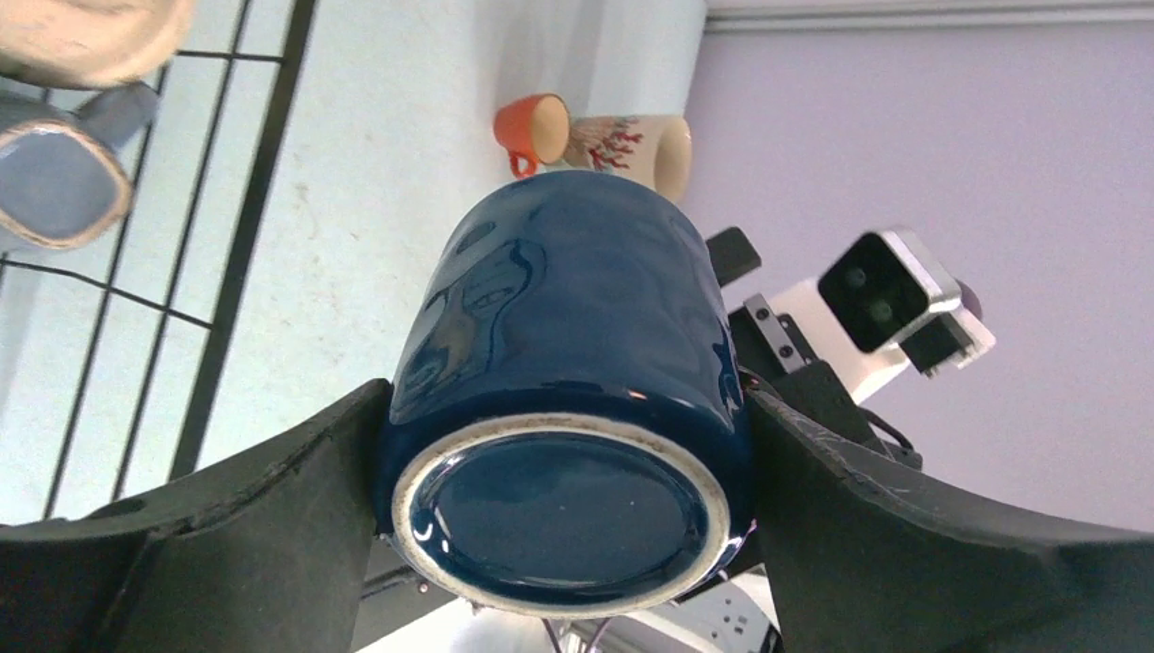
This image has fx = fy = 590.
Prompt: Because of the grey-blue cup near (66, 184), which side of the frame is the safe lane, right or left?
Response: right

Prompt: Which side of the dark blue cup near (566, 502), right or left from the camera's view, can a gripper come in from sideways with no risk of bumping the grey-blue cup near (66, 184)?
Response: right

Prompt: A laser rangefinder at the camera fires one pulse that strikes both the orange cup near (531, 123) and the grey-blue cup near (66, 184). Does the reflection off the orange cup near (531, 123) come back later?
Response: yes

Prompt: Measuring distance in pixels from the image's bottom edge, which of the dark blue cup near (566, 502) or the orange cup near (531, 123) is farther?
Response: the orange cup

